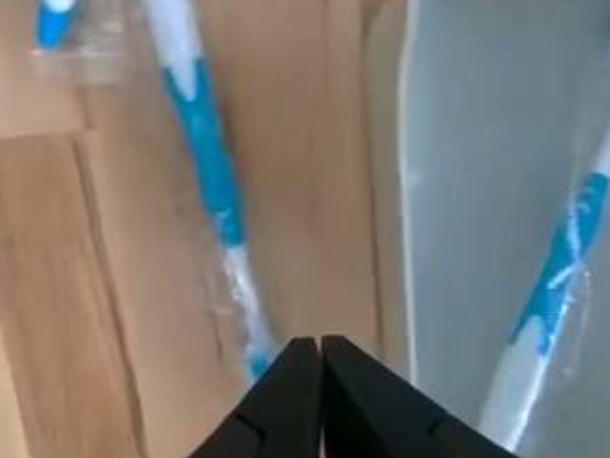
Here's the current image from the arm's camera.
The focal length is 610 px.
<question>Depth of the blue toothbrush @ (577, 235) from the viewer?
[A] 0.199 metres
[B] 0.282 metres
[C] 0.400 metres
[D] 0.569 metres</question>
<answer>[A] 0.199 metres</answer>
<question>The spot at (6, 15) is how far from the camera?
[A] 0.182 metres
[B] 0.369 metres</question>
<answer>[A] 0.182 metres</answer>
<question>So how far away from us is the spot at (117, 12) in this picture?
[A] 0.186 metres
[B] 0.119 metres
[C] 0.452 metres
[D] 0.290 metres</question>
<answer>[A] 0.186 metres</answer>
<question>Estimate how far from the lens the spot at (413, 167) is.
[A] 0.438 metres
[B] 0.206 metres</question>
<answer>[B] 0.206 metres</answer>
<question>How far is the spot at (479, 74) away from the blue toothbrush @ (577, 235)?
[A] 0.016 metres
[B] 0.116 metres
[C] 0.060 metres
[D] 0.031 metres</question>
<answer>[C] 0.060 metres</answer>
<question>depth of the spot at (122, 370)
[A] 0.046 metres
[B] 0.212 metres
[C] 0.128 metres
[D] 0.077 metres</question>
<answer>[B] 0.212 metres</answer>
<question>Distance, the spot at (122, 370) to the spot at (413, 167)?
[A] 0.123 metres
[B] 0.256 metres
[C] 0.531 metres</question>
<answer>[A] 0.123 metres</answer>
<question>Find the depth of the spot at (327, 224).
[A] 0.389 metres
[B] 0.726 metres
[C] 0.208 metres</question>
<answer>[C] 0.208 metres</answer>
